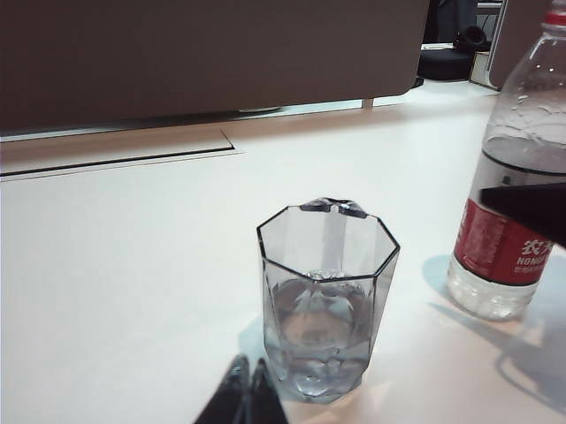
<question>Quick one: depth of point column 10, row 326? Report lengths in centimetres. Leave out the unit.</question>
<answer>30.2</answer>
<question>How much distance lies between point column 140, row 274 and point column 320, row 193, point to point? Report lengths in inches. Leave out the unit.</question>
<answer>9.2</answer>
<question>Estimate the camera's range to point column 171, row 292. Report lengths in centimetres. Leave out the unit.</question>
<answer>33.7</answer>
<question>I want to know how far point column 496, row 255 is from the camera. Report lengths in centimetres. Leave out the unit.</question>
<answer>28.5</answer>
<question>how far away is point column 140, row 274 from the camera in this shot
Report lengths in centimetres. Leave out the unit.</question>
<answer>35.7</answer>
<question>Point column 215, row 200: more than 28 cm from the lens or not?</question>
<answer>yes</answer>
